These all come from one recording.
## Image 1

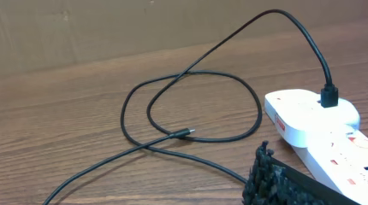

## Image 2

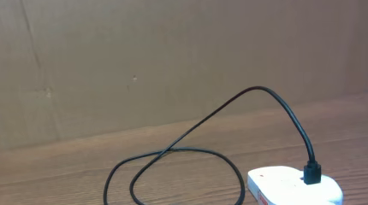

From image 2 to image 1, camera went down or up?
down
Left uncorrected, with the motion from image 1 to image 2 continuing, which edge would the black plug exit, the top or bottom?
bottom
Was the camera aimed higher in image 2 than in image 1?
yes
